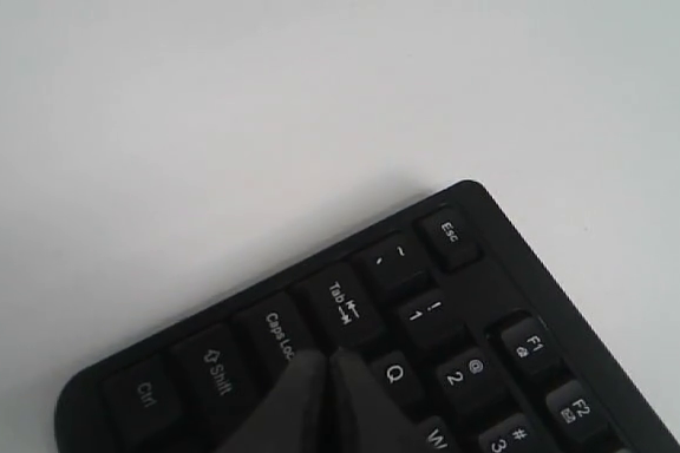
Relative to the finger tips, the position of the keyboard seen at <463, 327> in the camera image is higher.
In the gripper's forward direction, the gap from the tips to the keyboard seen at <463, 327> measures 4cm.
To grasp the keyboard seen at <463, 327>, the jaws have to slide right.
